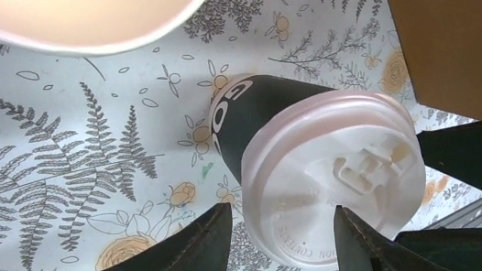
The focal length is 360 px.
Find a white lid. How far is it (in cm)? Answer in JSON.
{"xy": [343, 148], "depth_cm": 14.6}
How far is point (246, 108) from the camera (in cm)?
19.8
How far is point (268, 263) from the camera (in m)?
0.336
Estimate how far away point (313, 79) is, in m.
0.287
